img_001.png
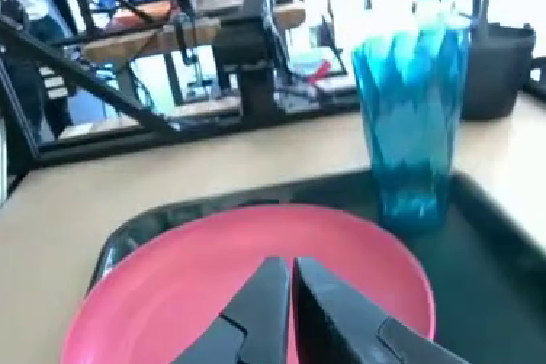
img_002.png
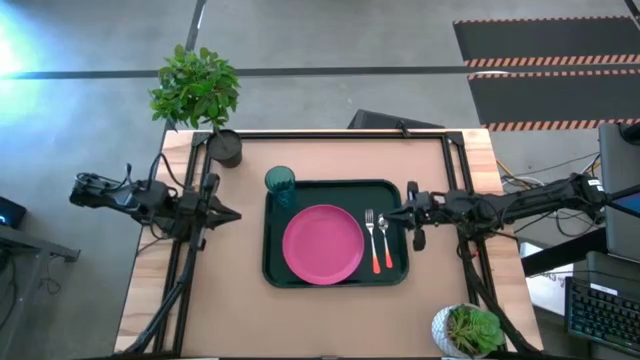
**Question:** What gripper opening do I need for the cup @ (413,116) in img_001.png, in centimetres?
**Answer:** 7.5

